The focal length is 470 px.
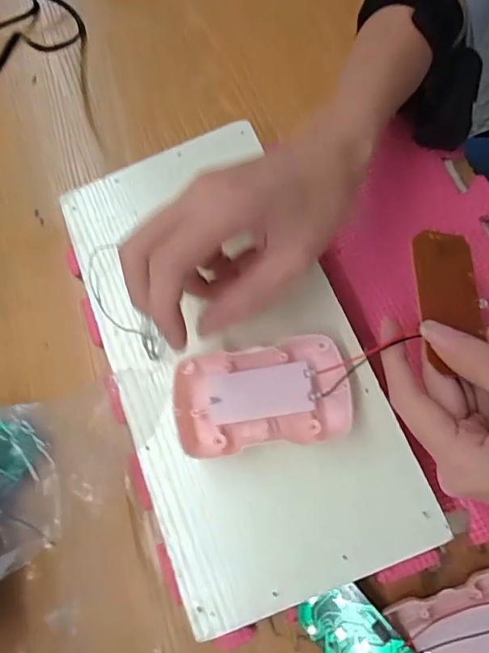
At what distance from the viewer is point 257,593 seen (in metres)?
0.228

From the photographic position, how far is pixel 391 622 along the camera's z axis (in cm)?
25.0

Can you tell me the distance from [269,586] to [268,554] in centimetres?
1.4

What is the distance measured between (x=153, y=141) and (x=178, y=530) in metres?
0.292

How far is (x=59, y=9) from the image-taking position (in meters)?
0.414

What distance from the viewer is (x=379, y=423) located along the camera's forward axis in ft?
0.803

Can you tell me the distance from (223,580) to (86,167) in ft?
1.040

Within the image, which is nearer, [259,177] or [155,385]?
[259,177]

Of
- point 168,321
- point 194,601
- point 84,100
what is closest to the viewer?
point 168,321

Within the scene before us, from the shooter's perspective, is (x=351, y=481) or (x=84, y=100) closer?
(x=351, y=481)

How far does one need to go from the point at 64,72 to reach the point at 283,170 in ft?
0.953

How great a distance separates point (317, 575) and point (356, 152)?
209 mm

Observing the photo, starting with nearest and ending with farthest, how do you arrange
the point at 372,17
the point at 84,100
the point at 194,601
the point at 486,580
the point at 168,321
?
1. the point at 168,321
2. the point at 194,601
3. the point at 486,580
4. the point at 372,17
5. the point at 84,100

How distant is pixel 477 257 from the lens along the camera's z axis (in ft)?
1.029

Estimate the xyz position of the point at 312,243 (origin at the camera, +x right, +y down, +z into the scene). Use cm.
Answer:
(3.1, -3.8, 21.6)

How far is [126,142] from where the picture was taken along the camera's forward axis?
383 millimetres

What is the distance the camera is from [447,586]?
0.862ft

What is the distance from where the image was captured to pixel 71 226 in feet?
0.985

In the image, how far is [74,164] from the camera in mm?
380

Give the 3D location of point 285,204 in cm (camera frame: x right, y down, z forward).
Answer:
(1.8, -5.4, 20.7)

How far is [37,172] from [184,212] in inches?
10.40

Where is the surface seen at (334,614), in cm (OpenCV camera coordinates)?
(5.0, 15.8, 25.8)

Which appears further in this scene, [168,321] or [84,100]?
[84,100]
